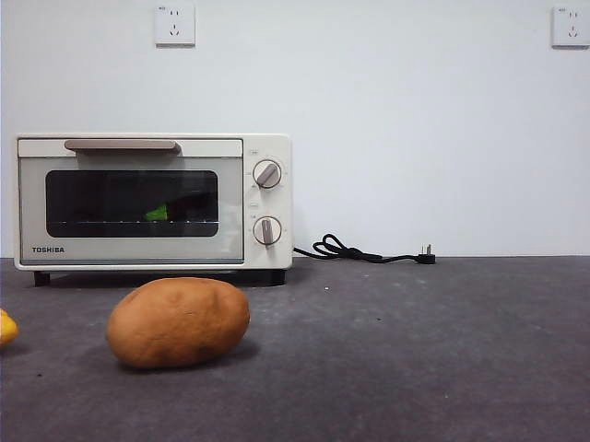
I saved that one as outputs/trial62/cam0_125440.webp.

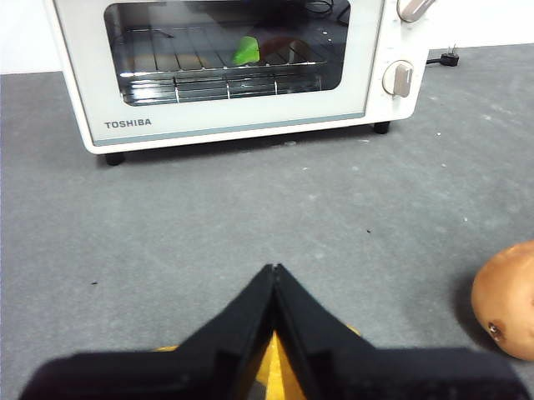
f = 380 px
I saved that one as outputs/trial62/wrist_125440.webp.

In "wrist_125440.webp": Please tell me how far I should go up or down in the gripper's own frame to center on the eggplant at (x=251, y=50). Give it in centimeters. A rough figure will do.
up by 8 cm

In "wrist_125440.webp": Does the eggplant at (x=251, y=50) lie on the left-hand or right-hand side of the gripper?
left

